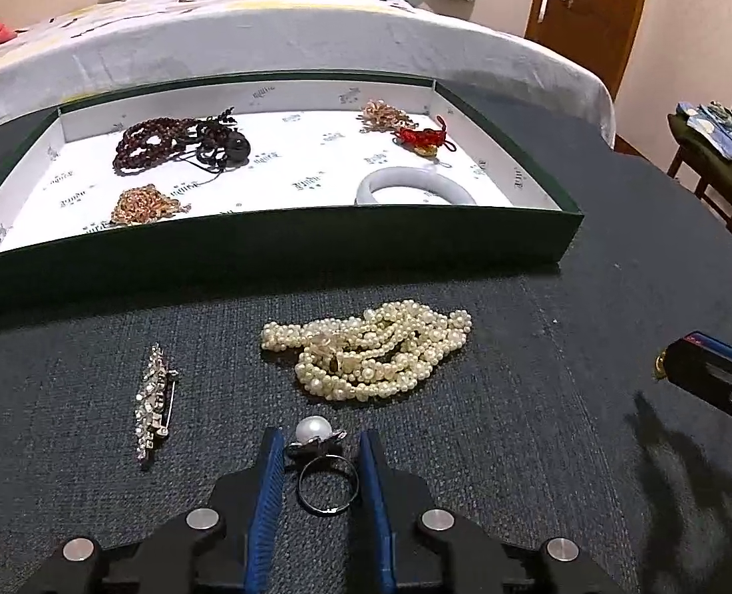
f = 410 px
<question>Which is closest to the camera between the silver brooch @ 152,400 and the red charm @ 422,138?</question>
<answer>silver brooch</answer>
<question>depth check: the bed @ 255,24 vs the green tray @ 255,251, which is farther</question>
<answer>bed</answer>
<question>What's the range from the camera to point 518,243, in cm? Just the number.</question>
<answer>20</answer>
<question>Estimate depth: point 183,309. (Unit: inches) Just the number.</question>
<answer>6</answer>
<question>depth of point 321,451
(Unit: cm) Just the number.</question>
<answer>12</answer>
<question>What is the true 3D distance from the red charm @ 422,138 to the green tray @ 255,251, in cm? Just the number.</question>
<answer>17</answer>
